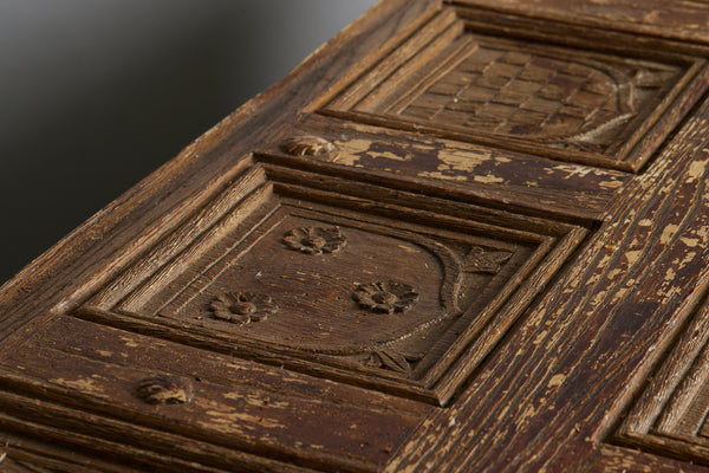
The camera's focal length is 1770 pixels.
Prompt: Before I go further, how long is the carved rosette at (242,308)? In mm, please. Leave out the unit.
Response: 38

Prompt: Looking at this photo, what's the depth of the carved rosette at (242,308)? In mm, please. Leave out the unit.
Response: 995

